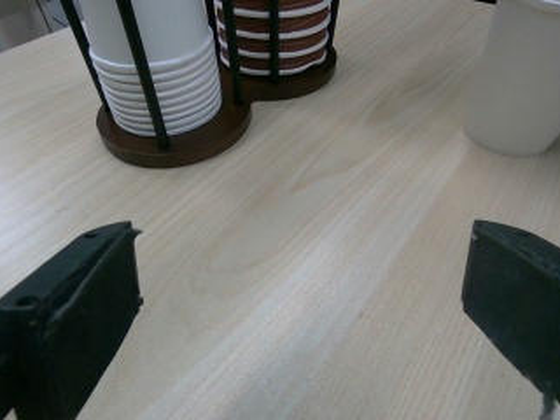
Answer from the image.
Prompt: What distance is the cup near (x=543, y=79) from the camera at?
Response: Approx. 20.4 centimeters.

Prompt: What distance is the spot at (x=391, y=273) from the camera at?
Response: Approx. 18.5 centimeters.

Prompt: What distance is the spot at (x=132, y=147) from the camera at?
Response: Approx. 23.3 centimeters.

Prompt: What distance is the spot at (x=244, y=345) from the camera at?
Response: Approx. 16.0 centimeters.

